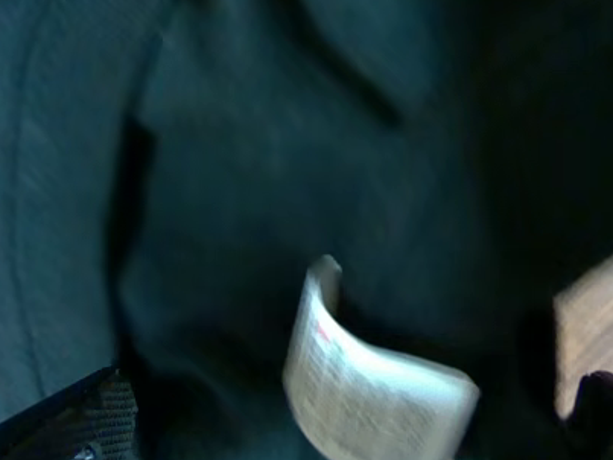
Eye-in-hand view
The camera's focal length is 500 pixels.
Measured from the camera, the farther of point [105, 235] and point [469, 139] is point [105, 235].
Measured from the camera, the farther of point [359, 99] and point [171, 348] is point [171, 348].
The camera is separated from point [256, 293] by 16.5 cm.
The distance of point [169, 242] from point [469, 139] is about 10.5 cm.
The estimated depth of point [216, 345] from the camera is 18.2 cm.
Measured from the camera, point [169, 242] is 17.0 cm away.
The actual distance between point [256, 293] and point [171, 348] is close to 4.9 cm.
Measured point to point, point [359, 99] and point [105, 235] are 10.9 cm apart.
